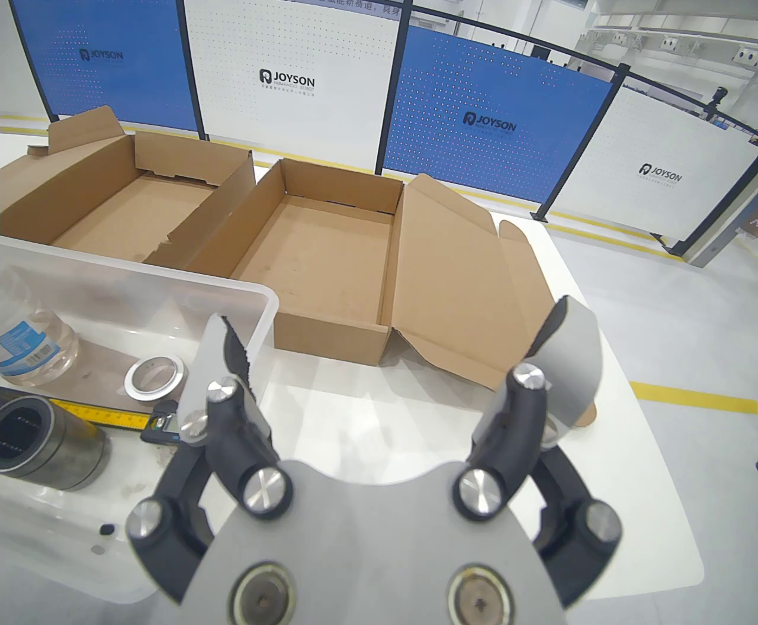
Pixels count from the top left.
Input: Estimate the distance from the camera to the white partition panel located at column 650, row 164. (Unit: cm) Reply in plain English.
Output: Approximately 204.9 centimetres.
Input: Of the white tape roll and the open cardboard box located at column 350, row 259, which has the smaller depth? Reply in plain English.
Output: The white tape roll, I think.
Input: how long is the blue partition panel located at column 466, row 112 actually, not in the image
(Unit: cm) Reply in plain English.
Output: close to 140.2 centimetres
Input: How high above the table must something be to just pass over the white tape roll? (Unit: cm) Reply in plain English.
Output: Its top is 1.8 centimetres up.
